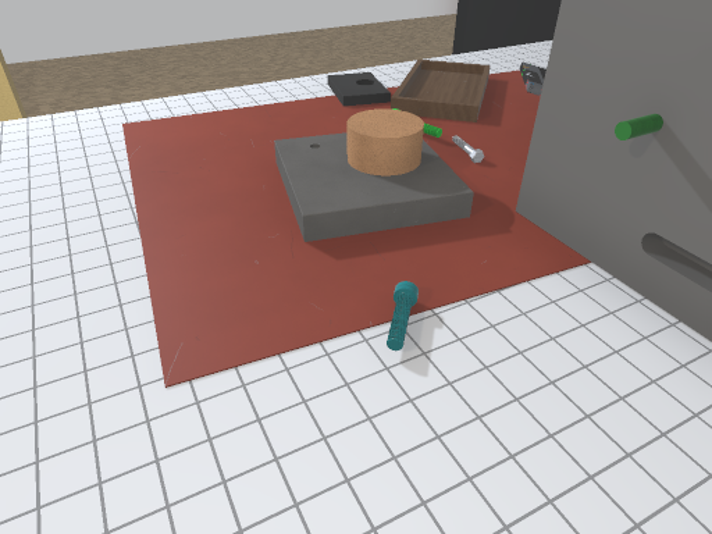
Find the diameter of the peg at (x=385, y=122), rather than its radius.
5.2 cm
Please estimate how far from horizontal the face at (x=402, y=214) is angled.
90 deg
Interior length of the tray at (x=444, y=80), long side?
12.6 cm
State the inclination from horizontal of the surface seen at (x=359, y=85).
5 deg
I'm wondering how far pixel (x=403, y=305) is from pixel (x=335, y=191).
10.6 cm
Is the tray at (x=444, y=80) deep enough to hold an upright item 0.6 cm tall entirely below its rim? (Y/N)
Y
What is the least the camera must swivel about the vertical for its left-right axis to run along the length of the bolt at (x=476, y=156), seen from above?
71 deg
